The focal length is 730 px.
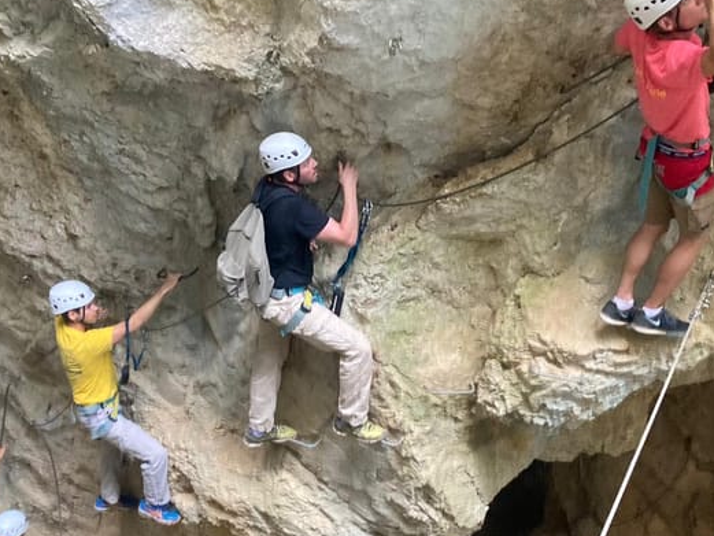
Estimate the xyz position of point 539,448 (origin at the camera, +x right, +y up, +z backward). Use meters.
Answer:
(0.92, -0.91, -3.67)

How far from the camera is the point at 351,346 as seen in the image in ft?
9.90

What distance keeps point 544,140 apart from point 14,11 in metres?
2.08

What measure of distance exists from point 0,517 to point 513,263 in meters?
2.75

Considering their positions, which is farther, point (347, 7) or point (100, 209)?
point (100, 209)

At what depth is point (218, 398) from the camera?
12.2 feet

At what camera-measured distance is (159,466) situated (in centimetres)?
362

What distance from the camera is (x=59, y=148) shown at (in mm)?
3208

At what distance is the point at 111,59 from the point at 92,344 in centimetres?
123

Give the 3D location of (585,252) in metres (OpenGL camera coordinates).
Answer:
(0.97, 0.06, -3.06)

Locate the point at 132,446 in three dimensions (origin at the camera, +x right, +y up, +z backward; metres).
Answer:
(-1.05, -0.84, -3.56)

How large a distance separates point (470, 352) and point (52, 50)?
209 cm

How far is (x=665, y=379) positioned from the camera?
3092 millimetres

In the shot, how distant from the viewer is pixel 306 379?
3457 millimetres

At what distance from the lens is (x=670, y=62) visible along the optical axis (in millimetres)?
2203

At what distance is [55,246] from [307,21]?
5.40 feet

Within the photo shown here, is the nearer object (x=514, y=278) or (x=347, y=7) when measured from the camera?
(x=347, y=7)

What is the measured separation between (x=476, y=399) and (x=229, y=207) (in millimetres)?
1404

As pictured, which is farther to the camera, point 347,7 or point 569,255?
point 569,255

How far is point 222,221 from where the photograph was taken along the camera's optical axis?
3.44 metres

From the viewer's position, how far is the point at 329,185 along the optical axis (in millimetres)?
3147
